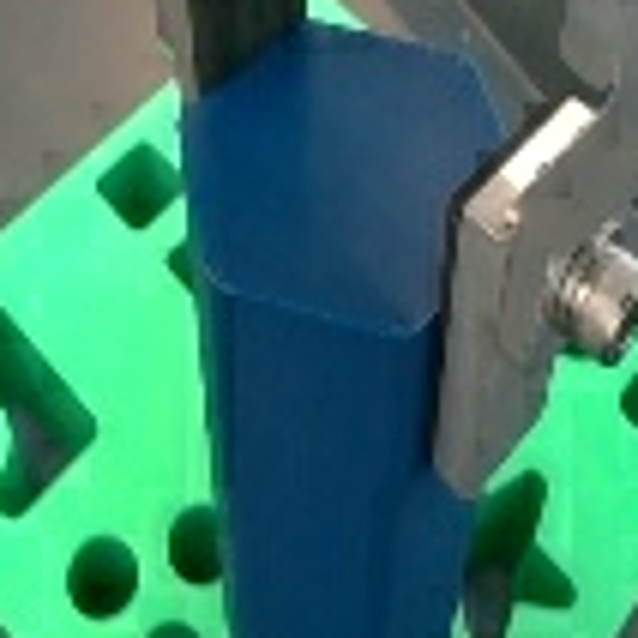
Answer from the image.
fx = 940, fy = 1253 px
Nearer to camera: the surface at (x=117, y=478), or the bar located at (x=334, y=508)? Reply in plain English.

When the surface at (x=117, y=478) and the bar located at (x=334, y=508) are compared by distance to the camera, the closer is the bar located at (x=334, y=508).

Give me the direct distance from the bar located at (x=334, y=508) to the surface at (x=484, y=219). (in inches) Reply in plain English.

The distance of the bar located at (x=334, y=508) from the surface at (x=484, y=219) is about 1.8 inches.

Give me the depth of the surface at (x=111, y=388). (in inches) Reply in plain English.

The surface at (x=111, y=388) sits 12.4 inches from the camera.

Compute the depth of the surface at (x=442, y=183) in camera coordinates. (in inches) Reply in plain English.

From the lens, the surface at (x=442, y=183) is about 5.2 inches away.

